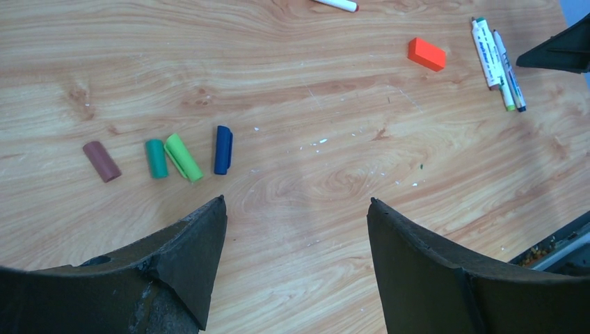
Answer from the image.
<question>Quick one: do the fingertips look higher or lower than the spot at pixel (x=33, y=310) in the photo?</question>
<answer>Higher.</answer>
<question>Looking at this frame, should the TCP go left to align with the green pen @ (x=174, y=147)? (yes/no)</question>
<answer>Yes.</answer>
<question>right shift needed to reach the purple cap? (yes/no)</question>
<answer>No.</answer>
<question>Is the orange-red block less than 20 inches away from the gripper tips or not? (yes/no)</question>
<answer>Yes.</answer>
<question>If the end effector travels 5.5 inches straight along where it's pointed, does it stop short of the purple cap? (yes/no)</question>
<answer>No.</answer>
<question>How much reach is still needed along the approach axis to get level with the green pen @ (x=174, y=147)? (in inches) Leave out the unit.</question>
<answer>3.3</answer>
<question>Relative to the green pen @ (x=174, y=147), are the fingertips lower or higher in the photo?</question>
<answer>Lower.</answer>
